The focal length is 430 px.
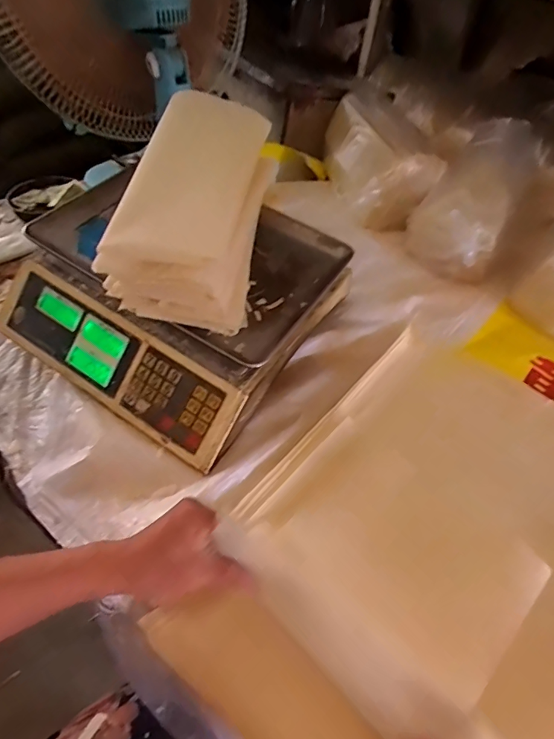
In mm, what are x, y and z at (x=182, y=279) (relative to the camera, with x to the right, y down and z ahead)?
(-91, -87, 414)

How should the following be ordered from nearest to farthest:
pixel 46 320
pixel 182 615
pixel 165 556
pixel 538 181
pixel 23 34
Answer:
pixel 165 556, pixel 182 615, pixel 46 320, pixel 23 34, pixel 538 181

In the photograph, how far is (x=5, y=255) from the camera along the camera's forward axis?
70.6 centimetres

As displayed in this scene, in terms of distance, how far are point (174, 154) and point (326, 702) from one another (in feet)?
1.703

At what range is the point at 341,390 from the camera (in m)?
0.531

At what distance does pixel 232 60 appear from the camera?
77.6 centimetres

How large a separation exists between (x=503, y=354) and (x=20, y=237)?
0.771 metres

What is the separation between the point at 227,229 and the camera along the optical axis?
1.421ft

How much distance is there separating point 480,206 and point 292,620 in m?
0.600

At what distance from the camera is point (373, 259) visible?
2.277 ft

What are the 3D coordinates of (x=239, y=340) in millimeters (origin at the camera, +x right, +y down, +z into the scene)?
(-40, -31, 456)

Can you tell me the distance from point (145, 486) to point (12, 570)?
0.145 metres

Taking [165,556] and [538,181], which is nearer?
[165,556]

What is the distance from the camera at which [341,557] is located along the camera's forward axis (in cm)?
38.4

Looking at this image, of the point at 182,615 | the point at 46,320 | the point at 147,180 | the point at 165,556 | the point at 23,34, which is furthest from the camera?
the point at 23,34

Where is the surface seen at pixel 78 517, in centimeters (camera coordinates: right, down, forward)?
(-19.9, 14.8, 43.1)

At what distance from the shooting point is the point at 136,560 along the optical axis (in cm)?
33.6

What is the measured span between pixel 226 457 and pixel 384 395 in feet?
0.678

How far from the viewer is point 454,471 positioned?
46.3cm

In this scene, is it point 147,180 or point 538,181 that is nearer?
point 147,180

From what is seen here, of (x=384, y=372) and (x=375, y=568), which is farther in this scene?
(x=384, y=372)

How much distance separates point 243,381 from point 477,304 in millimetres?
401

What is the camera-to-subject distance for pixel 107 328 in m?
0.494
